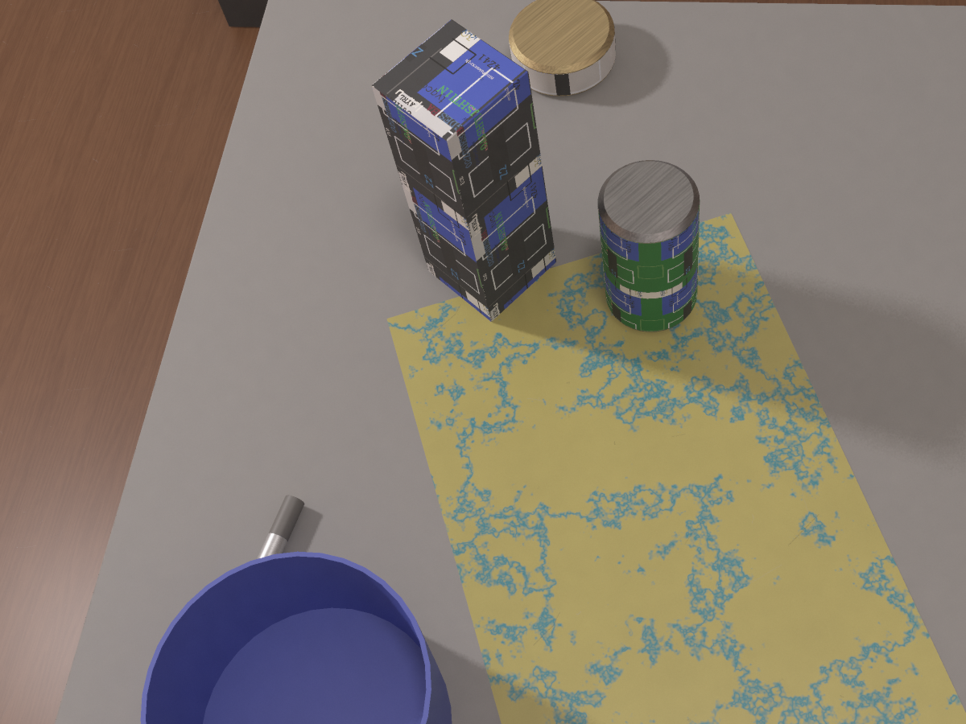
A string stretched from the box at (469, 166) to the point at (622, 159) would measure 9.4 inches.
The distance from the camera to the point at (622, 159) is 39.6 inches.
The point at (393, 102) and the battery at (282, 527) sit about 11.7 inches from each other.
The box at (469, 166) sits 31.5 inches from the camera.
The Euclidean distance from the point at (784, 395) to the can at (563, 45) measures 13.3 inches.
Of the battery at (282, 527) and the can at (563, 45), the one farther from the camera is the can.
The point at (424, 207) lies at a distance from the point at (621, 199) of about 5.4 inches.
In camera coordinates, the point at (621, 199) has a depth of 33.1 inches.
